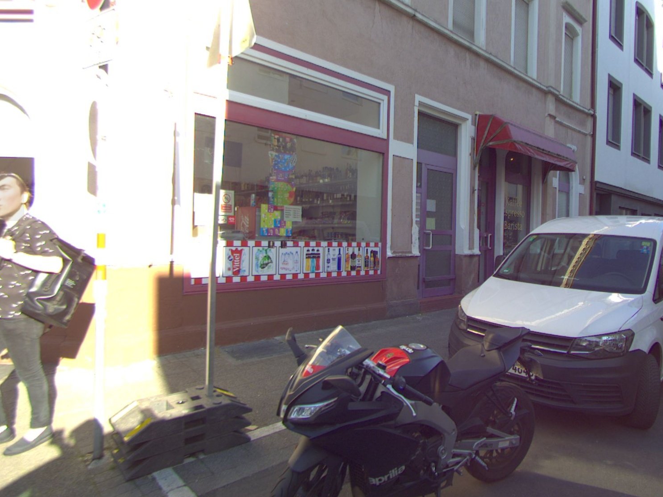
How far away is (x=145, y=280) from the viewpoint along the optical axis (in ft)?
15.8

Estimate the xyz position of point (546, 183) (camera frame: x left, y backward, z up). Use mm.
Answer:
(-5537, -11107, 1606)

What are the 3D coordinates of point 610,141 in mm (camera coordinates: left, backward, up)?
(-9191, -14027, 3398)

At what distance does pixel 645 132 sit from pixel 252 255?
722 inches

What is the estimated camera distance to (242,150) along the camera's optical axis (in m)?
6.16

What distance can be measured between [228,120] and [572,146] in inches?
386

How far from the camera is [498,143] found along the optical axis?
8.51 metres

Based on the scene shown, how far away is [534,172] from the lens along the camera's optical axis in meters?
11.0

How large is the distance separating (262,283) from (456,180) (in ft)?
16.0

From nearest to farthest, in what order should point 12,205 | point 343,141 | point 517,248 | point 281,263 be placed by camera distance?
point 12,205
point 517,248
point 281,263
point 343,141

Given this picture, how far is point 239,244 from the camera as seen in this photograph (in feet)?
18.5

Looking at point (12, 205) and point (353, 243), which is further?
point (353, 243)

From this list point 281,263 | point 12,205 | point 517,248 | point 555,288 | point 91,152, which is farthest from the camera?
point 281,263

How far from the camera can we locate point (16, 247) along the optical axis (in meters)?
2.96

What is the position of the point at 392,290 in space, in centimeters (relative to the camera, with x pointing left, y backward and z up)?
(-104, -746, -69)

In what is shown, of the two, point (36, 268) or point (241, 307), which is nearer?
point (36, 268)

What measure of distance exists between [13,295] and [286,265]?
11.4 feet

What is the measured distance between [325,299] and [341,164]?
3.44 meters

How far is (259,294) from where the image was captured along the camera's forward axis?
581 cm

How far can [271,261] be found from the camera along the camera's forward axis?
601cm

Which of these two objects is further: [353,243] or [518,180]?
[518,180]

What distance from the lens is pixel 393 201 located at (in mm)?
7448

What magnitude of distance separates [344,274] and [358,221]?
1314mm
